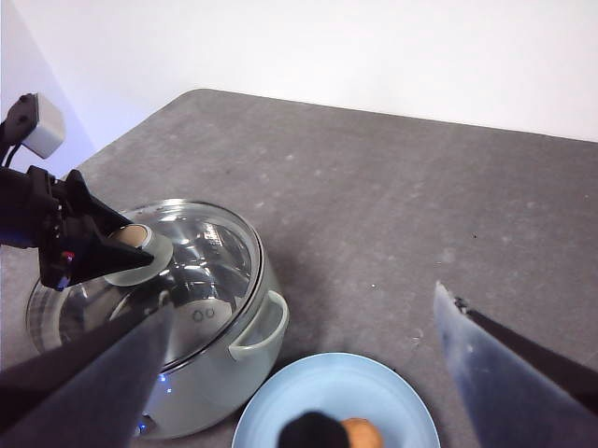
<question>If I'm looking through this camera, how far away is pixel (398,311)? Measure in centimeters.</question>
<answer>52.6 cm</answer>
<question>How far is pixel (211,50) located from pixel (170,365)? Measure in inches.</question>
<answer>33.3 in</answer>
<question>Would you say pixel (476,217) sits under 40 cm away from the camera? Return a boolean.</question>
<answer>false</answer>
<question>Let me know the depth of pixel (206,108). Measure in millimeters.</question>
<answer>1011 mm</answer>
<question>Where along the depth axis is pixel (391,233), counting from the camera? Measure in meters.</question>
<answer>0.623 m</answer>
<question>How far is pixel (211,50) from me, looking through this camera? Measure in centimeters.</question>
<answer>101.1 cm</answer>
